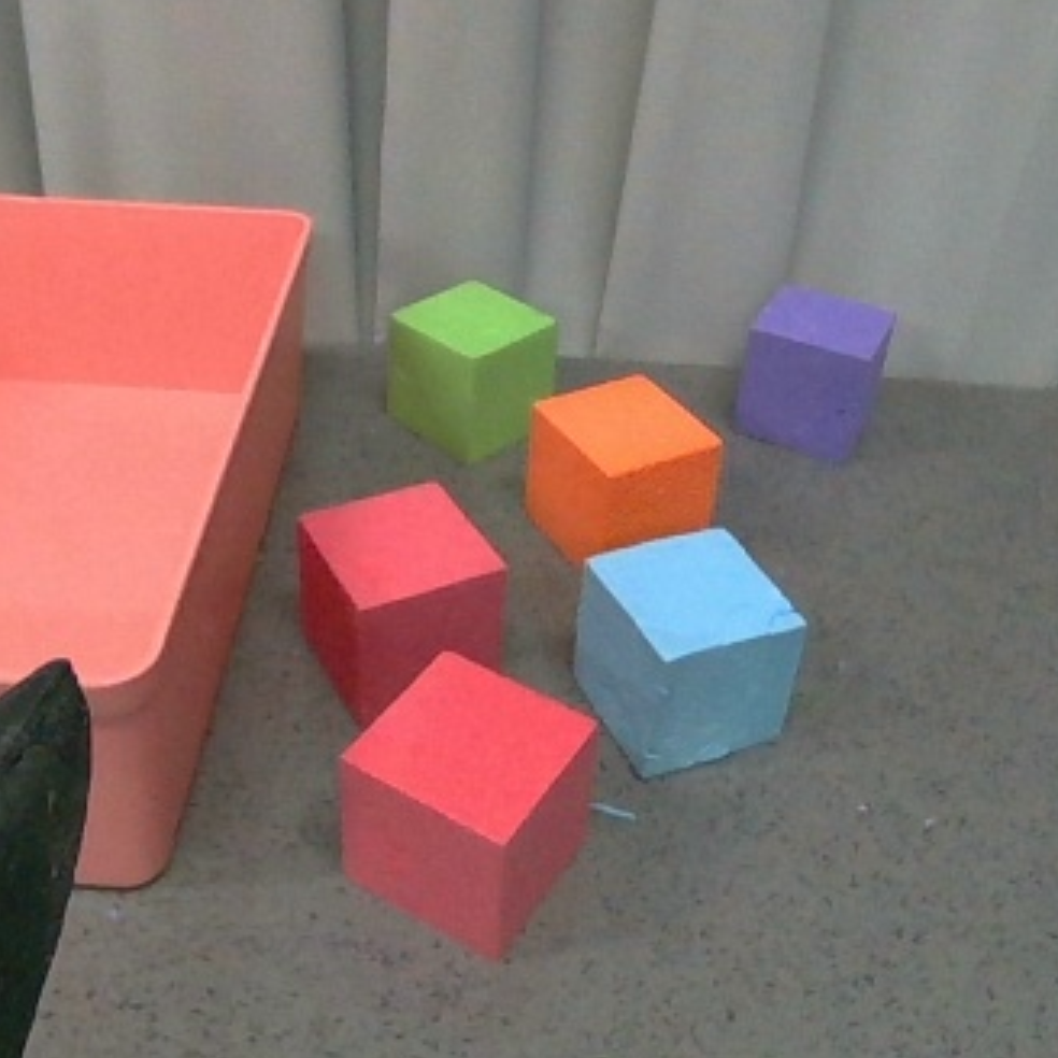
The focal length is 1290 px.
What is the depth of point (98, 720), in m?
0.359
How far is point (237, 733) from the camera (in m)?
0.474
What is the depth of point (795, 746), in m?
0.487
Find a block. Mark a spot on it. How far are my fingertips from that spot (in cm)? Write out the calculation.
Where the fingertips would meet: pixel (628, 710), depth ≈ 10.2 cm
Block: pixel (469, 782), depth ≈ 38.6 cm
Ahead = object depth - fingertip depth = 38.6 - 10.2 = 28.4 cm
Right of the fingertips ≈ -1.9 cm
Down from the fingertips ≈ 7.3 cm
Distance = sqrt(ahead^2 + right^2 + down^2) = sqrt(28.4^2 + (-1.9)^2 + 7.3^2) = 29.4 cm
